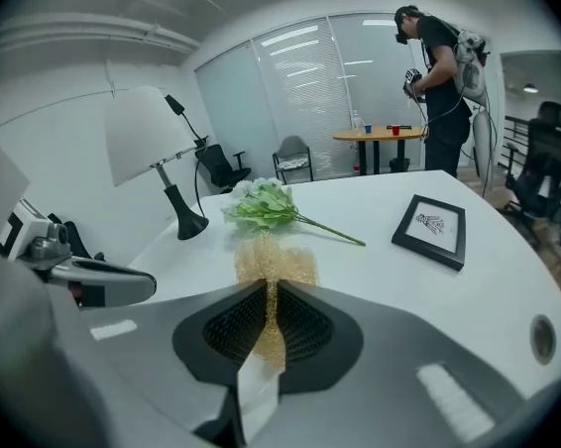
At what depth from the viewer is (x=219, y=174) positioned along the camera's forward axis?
2.090 m

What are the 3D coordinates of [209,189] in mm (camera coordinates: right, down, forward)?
(-1203, -566, 2347)

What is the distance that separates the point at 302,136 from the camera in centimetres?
187.0

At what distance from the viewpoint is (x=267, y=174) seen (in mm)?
2356

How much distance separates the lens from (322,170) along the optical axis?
6.823ft

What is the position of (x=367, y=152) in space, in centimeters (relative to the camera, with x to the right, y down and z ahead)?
(111.7, -89.3, 163.6)

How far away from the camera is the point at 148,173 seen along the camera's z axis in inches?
54.05

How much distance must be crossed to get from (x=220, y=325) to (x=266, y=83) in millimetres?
2440

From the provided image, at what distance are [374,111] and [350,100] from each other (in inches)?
13.37

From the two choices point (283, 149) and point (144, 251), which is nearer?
point (144, 251)

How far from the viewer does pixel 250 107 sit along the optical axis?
177.7 centimetres

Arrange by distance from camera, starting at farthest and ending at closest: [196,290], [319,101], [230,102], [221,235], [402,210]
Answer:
[230,102], [319,101], [221,235], [402,210], [196,290]

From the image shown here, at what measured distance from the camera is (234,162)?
236.5 cm

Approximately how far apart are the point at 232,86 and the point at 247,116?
0.527m

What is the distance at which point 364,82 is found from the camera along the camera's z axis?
4.103 ft

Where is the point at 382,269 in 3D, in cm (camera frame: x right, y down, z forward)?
(13.3, 6.2, 17.6)

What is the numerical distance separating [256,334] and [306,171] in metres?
2.097

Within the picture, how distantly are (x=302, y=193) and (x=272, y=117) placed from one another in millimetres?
2011

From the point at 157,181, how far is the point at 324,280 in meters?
2.145

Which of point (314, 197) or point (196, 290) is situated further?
point (314, 197)

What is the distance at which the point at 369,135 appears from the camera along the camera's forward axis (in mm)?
1008

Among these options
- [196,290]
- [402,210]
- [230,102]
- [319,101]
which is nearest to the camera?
[196,290]

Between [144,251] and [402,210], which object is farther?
[144,251]
